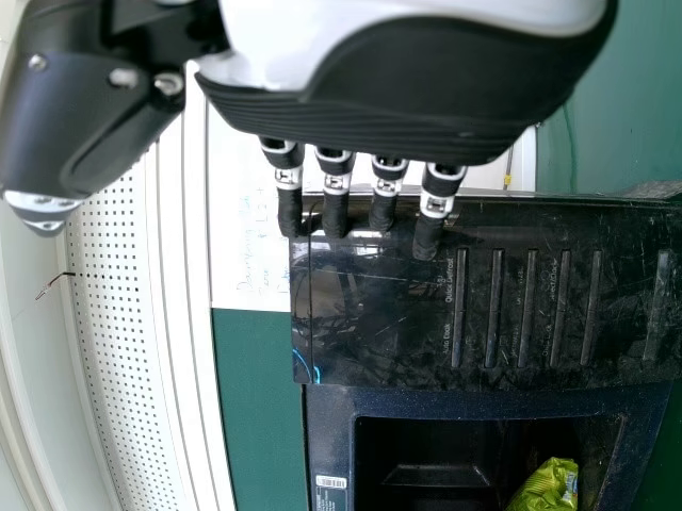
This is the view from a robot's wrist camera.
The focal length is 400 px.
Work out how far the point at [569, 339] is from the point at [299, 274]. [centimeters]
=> 14.8cm.
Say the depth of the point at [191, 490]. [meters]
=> 0.733m.
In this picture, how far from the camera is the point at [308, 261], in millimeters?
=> 209mm.
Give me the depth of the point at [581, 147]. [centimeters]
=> 40.0cm.
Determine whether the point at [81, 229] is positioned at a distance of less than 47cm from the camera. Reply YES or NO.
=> NO.
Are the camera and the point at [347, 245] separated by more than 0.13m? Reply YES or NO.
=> YES.
